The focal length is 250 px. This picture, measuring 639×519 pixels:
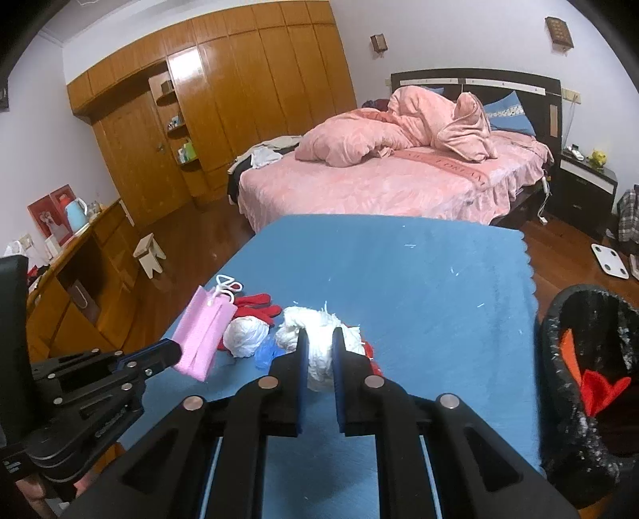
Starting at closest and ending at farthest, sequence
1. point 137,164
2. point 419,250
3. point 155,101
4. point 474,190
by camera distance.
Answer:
point 419,250 → point 474,190 → point 155,101 → point 137,164

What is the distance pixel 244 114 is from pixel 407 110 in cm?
221.1

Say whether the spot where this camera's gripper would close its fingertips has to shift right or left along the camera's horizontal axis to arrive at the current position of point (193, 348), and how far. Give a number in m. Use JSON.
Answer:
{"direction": "left", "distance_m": 0.102}

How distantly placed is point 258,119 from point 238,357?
3.08m

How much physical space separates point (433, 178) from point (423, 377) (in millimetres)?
756

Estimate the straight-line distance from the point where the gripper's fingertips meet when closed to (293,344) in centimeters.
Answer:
1.7

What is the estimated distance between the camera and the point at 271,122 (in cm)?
264.4

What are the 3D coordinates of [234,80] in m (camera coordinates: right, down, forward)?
(-1.013, -2.283, 2.128)

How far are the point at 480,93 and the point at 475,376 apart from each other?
2324 millimetres

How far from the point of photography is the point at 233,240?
5.835 ft

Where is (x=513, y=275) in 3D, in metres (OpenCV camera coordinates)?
(0.307, 0.004, 0.299)

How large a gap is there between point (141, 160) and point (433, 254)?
375.1 cm

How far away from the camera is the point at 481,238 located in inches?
15.10

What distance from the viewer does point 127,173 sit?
2471 mm

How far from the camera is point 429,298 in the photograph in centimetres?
31.5

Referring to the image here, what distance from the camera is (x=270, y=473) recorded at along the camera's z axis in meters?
0.18

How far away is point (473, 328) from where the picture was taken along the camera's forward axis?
0.26 metres

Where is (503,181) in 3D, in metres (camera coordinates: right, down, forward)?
(0.815, -0.403, 0.802)

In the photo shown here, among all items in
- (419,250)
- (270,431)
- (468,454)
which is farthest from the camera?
(419,250)

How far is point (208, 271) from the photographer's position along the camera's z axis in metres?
1.53

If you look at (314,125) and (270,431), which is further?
(314,125)

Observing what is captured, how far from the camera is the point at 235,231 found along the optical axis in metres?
1.89

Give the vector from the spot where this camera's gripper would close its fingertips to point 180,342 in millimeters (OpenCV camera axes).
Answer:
(-111, 19, 37)

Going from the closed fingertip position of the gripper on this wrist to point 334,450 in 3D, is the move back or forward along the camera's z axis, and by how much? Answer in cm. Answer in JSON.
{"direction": "forward", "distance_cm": 6.6}

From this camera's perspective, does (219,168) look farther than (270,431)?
Yes

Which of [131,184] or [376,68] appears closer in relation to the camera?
[376,68]

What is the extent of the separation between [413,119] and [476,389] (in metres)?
1.28
